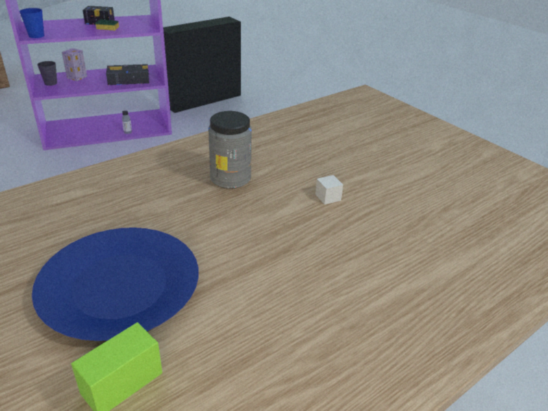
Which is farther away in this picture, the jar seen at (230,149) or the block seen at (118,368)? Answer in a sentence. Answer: Of the jar seen at (230,149) and the block seen at (118,368), the more remote from the camera is the jar.
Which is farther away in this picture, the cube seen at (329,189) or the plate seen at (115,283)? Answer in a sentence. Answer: Of the cube seen at (329,189) and the plate seen at (115,283), the more remote from the camera is the cube.
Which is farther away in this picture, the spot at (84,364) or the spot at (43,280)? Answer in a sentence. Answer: Of the spot at (84,364) and the spot at (43,280), the more remote from the camera is the spot at (43,280).
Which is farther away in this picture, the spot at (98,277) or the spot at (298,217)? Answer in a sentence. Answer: Of the spot at (98,277) and the spot at (298,217), the more remote from the camera is the spot at (298,217).
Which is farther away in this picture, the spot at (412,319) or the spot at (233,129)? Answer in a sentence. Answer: Of the spot at (412,319) and the spot at (233,129), the more remote from the camera is the spot at (233,129).
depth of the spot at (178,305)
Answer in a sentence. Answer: The camera is separated from the spot at (178,305) by 29.0 inches.
